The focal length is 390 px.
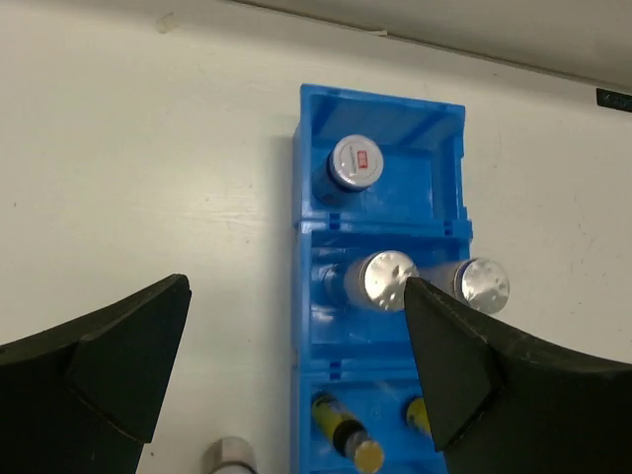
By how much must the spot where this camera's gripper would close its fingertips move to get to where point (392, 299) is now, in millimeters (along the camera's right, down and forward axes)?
(84, 38, 213)

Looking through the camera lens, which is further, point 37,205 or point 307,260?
point 37,205

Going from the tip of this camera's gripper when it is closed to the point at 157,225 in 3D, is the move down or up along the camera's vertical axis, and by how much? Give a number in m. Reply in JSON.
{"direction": "up", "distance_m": 0.035}

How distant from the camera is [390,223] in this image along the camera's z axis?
416mm

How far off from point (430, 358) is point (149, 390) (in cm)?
8.5

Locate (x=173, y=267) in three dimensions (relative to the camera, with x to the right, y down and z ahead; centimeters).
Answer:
(-16.2, 3.2, 46.4)

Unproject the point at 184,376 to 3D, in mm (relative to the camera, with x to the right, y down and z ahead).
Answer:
(-145, 159, 451)

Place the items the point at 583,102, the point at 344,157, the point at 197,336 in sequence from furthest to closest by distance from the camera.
the point at 583,102
the point at 197,336
the point at 344,157

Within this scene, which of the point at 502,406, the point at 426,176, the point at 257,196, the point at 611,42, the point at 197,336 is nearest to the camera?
the point at 502,406

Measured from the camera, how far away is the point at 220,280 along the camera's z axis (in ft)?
1.557

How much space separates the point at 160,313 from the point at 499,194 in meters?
0.578

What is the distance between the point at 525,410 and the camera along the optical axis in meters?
0.064

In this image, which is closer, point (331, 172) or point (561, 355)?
point (561, 355)

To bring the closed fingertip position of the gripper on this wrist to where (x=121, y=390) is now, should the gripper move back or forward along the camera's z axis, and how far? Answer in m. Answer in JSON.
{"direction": "back", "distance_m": 0.050}

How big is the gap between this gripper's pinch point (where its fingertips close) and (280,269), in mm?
346

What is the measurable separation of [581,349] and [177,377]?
1.911 ft

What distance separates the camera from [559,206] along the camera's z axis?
608 millimetres

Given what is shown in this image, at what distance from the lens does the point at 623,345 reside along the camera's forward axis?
23.65 inches

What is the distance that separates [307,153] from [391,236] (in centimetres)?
13.0

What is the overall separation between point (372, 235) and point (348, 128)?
0.162m

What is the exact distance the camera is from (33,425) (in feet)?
0.226

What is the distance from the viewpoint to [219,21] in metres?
0.517

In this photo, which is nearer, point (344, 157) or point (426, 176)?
point (344, 157)

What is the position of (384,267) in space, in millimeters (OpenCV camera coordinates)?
(71, 25, 365)

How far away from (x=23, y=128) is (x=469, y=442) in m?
0.542

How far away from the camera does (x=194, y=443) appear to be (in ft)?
1.459

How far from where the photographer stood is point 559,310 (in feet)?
1.910
